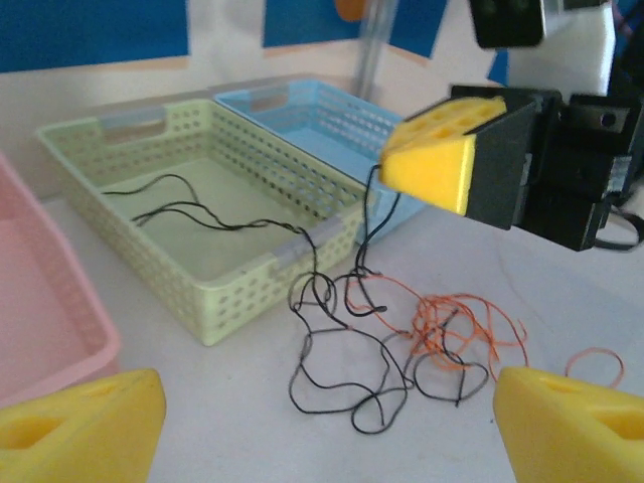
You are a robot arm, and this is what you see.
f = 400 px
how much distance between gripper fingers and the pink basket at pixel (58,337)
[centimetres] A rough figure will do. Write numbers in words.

thirty centimetres

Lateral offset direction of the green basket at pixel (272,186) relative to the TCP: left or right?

left

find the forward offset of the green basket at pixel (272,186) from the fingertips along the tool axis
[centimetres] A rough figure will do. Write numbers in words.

forty-one centimetres

